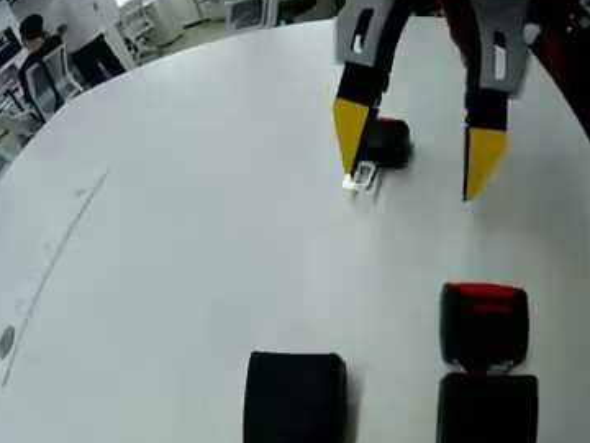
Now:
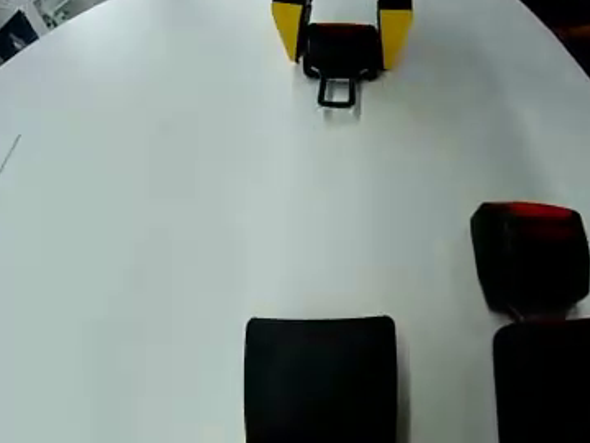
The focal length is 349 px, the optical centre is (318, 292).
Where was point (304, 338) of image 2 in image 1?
[295, 358]
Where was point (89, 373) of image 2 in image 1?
[148, 363]
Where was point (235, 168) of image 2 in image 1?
[278, 231]
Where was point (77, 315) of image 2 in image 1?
[146, 321]
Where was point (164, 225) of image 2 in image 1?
[221, 267]
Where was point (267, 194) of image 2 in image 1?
[298, 255]
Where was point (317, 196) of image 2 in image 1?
[333, 261]
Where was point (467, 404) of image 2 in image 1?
[414, 429]
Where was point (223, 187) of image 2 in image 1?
[267, 246]
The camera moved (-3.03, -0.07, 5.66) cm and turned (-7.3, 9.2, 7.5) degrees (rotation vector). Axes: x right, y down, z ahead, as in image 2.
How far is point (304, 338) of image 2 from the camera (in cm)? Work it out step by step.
Match in image 1: (295, 358)
Lens distortion: small
Corrected for the turn = (295, 358) rotated by (7.3, -9.2, -7.5) degrees = (245, 320)
Disparity in x = 245 - 304 = -59 px
Pixels from centre = 245 - 318 = -73 px
Depth = (focal length * move right - pixels from centre * move ahead) / disparity = (349 * (-3.03) - (-73) * 5.66) / (-59) = (-1057.47 - (-413.18)) / (-59) = -644.29 / (-59) = 10.9 cm
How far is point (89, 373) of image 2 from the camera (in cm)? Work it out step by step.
Match in image 1: (148, 363)
Lens distortion: too large to triangulate
Estimated depth ~ 14.3 cm
